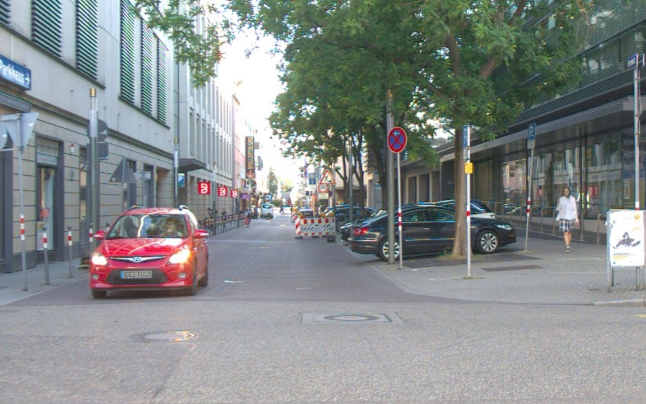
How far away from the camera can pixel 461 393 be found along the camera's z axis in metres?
7.10

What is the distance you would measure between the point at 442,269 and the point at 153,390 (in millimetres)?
13753

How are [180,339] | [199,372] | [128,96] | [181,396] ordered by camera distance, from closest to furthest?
1. [181,396]
2. [199,372]
3. [180,339]
4. [128,96]

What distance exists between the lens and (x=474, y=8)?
15687mm

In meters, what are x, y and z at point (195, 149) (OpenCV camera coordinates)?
(-8.93, -3.52, 64.13)

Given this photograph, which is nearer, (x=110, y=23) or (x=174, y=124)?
(x=110, y=23)

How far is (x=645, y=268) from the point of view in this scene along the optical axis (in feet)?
58.1

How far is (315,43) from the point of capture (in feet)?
72.9

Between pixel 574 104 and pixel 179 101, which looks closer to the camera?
pixel 574 104

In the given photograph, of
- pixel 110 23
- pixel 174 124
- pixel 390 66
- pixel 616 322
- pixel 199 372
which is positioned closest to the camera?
pixel 199 372

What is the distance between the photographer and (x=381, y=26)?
866 inches

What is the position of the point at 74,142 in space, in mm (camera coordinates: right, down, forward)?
(-7778, -1789, 28579)

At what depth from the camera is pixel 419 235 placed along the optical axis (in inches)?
990

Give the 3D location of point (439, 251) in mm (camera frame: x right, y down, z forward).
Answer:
(3482, 1419, 27050)

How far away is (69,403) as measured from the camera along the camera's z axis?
273 inches

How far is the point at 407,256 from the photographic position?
26151 mm

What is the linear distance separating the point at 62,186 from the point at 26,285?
898 cm

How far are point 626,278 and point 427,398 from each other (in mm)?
10102

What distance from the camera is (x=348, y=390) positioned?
7278 millimetres

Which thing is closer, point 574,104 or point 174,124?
point 574,104

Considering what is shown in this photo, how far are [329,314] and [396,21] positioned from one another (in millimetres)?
13414

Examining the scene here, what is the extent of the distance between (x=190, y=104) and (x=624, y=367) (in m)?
54.3

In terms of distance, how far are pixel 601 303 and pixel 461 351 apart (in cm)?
597
